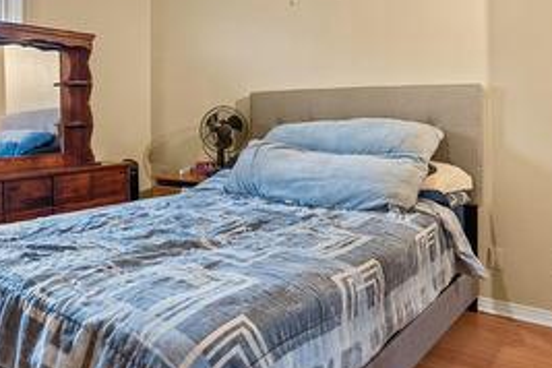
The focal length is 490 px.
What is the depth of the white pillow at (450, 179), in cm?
254.4
